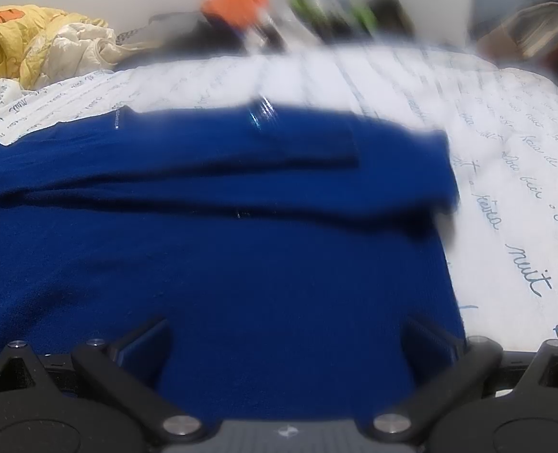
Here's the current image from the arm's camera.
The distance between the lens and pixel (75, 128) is 36.2 cm.
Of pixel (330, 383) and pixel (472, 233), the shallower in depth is pixel (330, 383).
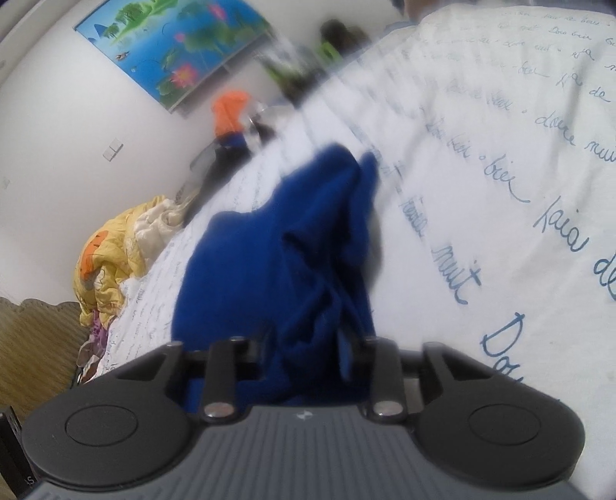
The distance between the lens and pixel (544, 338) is 8.8 cm.
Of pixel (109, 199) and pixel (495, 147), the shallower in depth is pixel (495, 147).
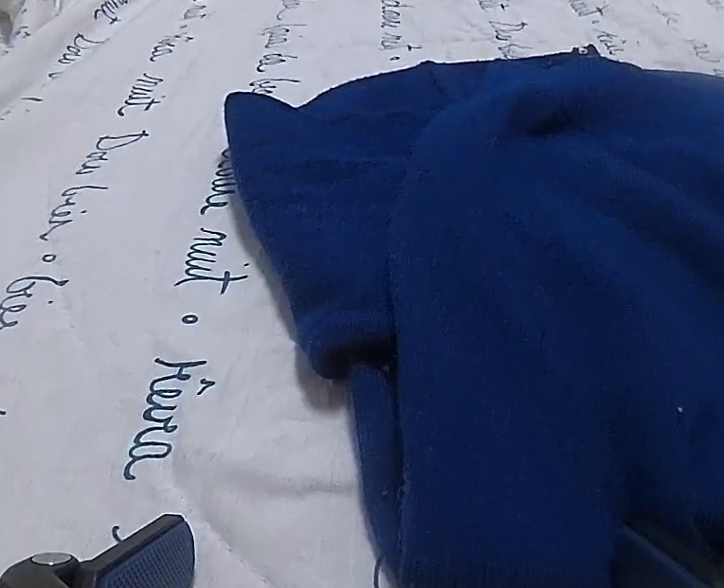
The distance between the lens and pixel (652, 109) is 29.3 cm.
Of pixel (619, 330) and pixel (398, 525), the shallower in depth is pixel (398, 525).
